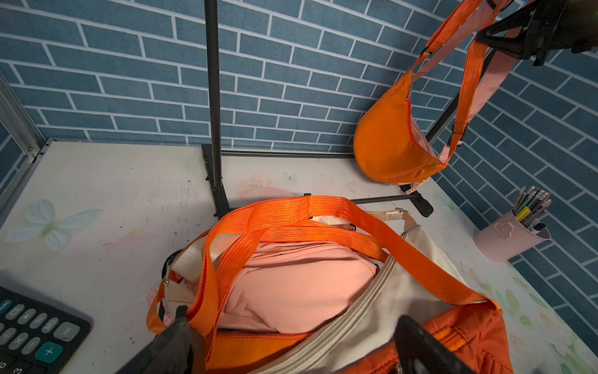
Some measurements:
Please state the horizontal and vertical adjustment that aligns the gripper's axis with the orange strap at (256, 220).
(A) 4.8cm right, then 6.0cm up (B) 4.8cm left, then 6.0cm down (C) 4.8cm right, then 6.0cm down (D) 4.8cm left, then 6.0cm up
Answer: B
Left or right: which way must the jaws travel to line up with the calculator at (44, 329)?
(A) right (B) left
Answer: B
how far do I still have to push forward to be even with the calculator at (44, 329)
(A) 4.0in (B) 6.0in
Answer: A
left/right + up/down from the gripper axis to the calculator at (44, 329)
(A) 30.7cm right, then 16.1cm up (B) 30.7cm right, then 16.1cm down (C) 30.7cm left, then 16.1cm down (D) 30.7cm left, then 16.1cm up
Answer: C
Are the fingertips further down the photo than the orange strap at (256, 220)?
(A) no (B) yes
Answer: B
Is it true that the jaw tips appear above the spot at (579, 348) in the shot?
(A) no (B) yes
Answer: B
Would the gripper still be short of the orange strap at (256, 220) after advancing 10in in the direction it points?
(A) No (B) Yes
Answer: A
